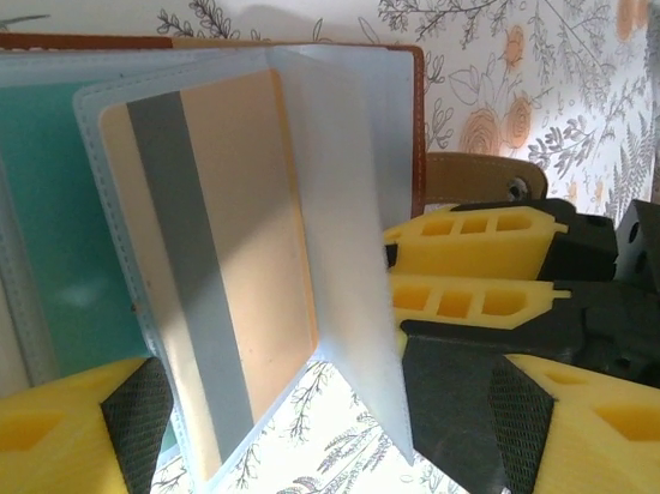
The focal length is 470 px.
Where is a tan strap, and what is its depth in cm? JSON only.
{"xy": [460, 179], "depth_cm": 18.4}
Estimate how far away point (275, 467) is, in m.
0.159
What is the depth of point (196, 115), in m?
0.108
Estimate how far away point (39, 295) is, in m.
0.089
